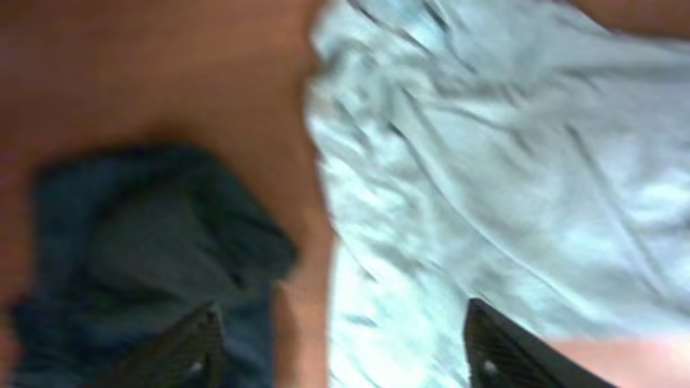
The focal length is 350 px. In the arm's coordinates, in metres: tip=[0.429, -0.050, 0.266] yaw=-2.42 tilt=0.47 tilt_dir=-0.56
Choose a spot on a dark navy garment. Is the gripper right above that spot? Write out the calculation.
Dark navy garment: at (162, 241)
Going straight down, the gripper lands at: (383, 225)
Gap right in the picture ≈ -0.193 m
Gap up in the picture ≈ -0.012 m
Picture right, in the arm's axes = (cos(yaw), sin(yaw)) = (cos(-2.42), sin(-2.42)) = (-0.751, -0.661)
Picture up, in the arm's axes = (-sin(yaw), cos(yaw)) = (0.661, -0.751)
Move = gap right * picture right + gap up * picture up = -0.193 * (-0.751, -0.661) + (-0.012) * (0.661, -0.751) = (0.137, 0.137) m
Target = tip + move = (0.429, -0.050) + (0.137, 0.137) = (0.566, 0.087) m
Length of the move = sqrt(0.137^2 + 0.137^2) = 0.194 m
Lined up (within 0.02 m)? 0.194 >= 0.02, so no
